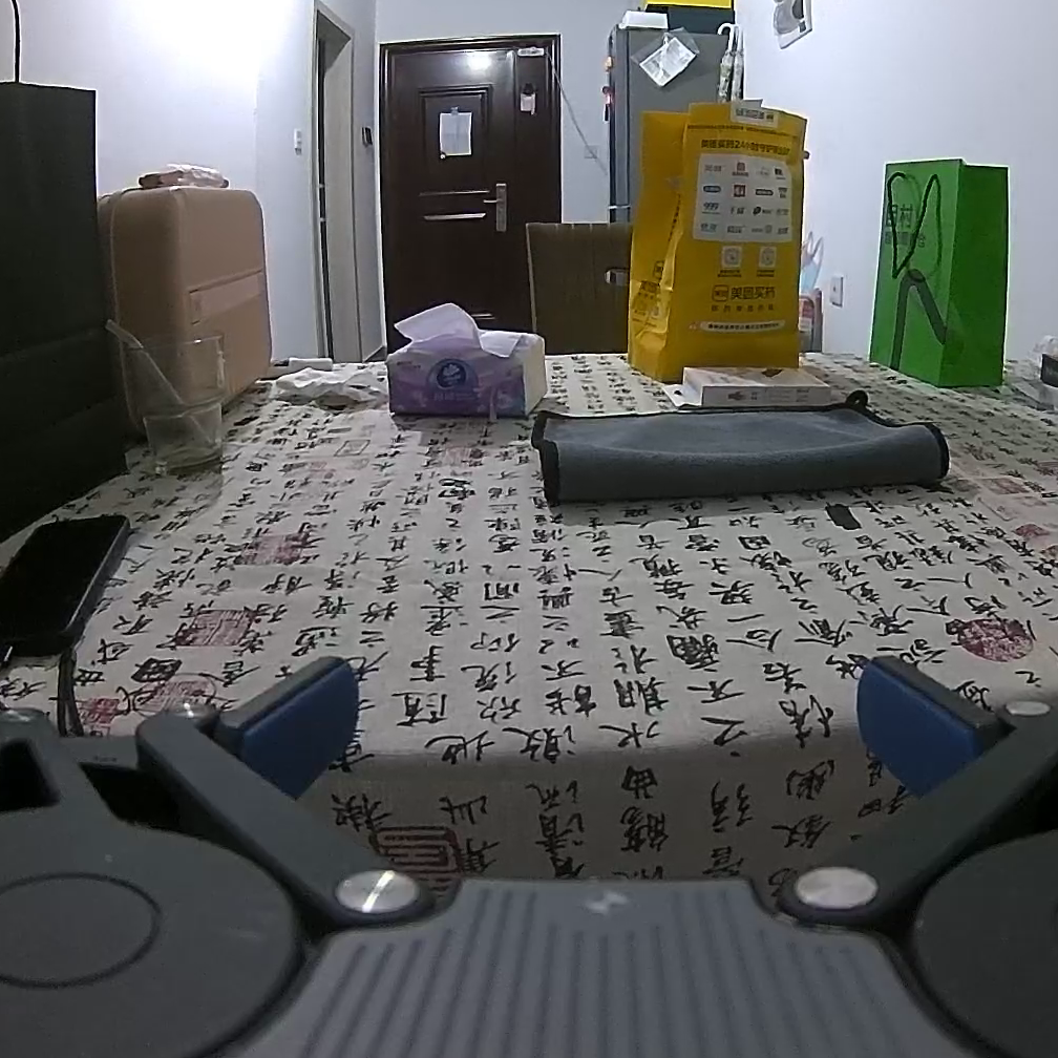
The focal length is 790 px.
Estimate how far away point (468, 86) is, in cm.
452.7
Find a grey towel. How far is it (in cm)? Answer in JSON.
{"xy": [838, 446], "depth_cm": 53.0}
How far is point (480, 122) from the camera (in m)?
4.596
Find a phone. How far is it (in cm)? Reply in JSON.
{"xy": [45, 593], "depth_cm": 34.0}
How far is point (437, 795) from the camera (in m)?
0.265
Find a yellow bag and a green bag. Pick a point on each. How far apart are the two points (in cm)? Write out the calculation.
Yellow bag: at (716, 228), depth ≈ 78.7 cm
Green bag: at (943, 275), depth ≈ 82.7 cm
Offset in the image plane ≈ 27.4 cm
Depth offset = 82.7 − 78.7 = 4.0 cm
Distance = √(offset in the image plane² + depth offset²) = √(27.4² + 4.0²) = 27.7 cm
